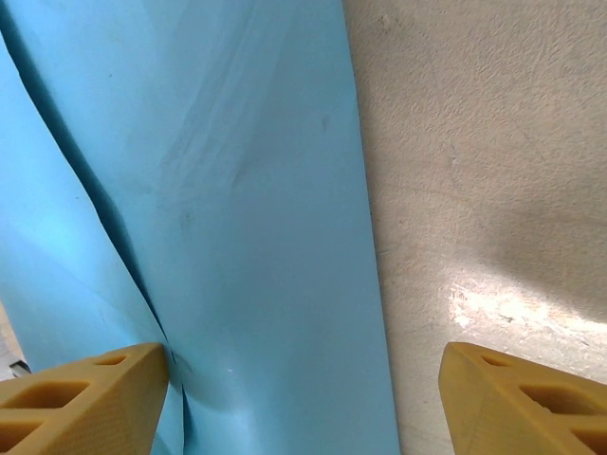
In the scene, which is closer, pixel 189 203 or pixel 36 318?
pixel 189 203

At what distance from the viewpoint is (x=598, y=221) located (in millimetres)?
90

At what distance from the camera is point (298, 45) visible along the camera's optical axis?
0.097 meters

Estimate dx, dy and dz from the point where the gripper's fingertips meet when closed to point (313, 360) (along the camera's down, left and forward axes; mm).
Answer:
(6, -3, 17)

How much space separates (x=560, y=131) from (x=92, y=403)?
0.114 m

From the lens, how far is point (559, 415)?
61 mm

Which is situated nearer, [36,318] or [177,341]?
[177,341]

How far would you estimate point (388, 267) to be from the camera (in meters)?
0.129

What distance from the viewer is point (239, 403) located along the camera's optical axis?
0.097 meters

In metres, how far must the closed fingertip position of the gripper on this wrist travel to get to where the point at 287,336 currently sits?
0.011

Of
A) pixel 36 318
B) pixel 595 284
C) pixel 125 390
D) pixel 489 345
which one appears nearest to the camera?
pixel 125 390

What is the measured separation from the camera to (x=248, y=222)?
0.322ft

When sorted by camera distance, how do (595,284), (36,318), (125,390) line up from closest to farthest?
(125,390) < (595,284) < (36,318)

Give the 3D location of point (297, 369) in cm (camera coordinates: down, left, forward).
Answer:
(4.1, 0.1, 10.7)

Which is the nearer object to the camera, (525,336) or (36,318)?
(525,336)

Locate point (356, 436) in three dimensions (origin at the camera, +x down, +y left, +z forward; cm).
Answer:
(7.4, -1.9, 12.9)

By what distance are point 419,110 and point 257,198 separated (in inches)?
2.05

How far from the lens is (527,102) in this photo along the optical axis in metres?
0.090

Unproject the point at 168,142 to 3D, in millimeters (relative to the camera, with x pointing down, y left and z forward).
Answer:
(-21, 34, 95)

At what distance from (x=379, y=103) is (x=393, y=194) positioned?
0.028 m

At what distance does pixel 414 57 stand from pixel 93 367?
0.108 metres

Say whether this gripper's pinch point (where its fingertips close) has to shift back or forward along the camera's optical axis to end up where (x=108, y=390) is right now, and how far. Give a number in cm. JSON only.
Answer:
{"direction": "back", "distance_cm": 2.5}

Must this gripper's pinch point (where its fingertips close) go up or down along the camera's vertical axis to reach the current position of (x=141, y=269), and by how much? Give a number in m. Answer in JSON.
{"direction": "up", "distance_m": 0.022}

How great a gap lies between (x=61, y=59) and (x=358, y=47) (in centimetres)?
8.3

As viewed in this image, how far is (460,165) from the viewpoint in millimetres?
104

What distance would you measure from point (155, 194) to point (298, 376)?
2.54 inches

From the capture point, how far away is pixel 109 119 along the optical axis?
0.327ft
